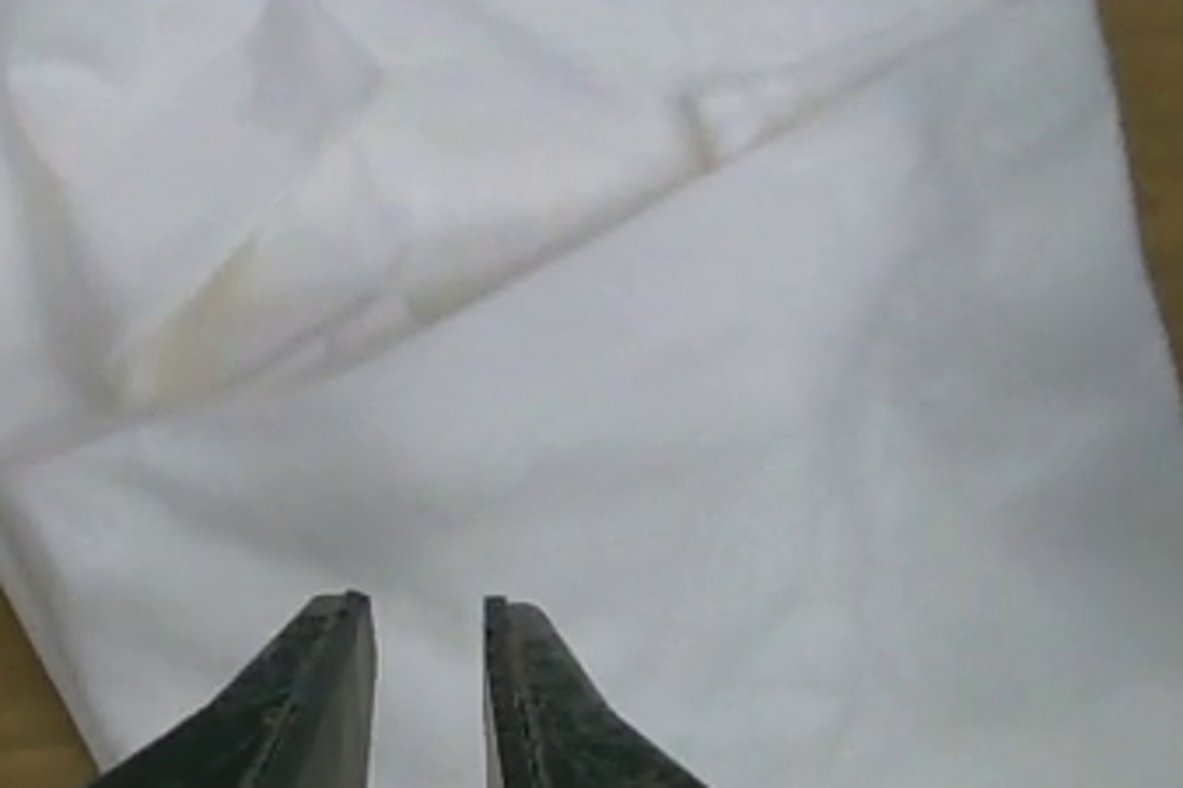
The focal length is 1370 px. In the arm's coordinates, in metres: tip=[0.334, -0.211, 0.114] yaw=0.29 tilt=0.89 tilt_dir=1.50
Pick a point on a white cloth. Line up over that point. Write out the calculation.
White cloth: pixel (411, 106)
Spot straight below the gripper: (261, 549)
Gap right in the image ≈ 0.032 m
Gap up in the image ≈ 0.074 m
Image right, in the arm's axes = (cos(yaw), sin(yaw)) = (cos(0.29), sin(0.29)) = (0.958, 0.286)
Image up, in the arm's axes = (-sin(yaw), cos(yaw)) = (-0.286, 0.958)
Move = gap right × image right + gap up × image up = 0.032 × (0.958, 0.286) + 0.074 × (-0.286, 0.958) = (0.009, 0.080) m
Goal = tip + move = (0.334, -0.211) + (0.009, 0.080) = (0.343, -0.131) m
Length of the move = √(0.009² + 0.080²) = 0.081 m
Lined up before the move (within 0.02 m)? 0.081 ≥ 0.02, so no
